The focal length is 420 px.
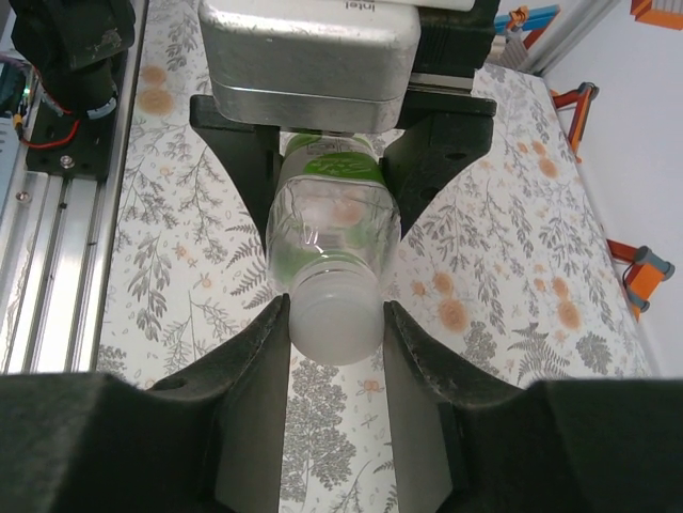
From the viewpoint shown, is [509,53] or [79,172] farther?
[509,53]

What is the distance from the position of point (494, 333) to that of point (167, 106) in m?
0.485

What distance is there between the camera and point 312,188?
17.3 cm

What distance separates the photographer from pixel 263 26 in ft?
0.245

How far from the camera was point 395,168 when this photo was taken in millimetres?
185

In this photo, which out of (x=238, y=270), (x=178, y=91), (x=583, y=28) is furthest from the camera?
(x=583, y=28)

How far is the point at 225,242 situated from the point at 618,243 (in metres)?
0.641

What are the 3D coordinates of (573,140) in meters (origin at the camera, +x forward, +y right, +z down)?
(0.794, 0.439, -0.218)

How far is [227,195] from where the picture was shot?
47.4cm

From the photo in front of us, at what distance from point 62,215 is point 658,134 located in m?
0.821

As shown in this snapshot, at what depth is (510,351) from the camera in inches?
20.65

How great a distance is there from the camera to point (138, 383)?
0.366m

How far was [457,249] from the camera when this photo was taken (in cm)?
56.1

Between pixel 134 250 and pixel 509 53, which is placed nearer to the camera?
pixel 134 250

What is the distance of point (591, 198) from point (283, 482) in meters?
0.678

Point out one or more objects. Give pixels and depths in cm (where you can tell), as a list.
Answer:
- clear green-labelled bottle (331, 219)
- white cap (335, 321): 13.6 cm

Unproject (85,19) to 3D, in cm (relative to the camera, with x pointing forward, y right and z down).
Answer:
(34.0, -21.1, -19.2)

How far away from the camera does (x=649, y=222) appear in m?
0.657
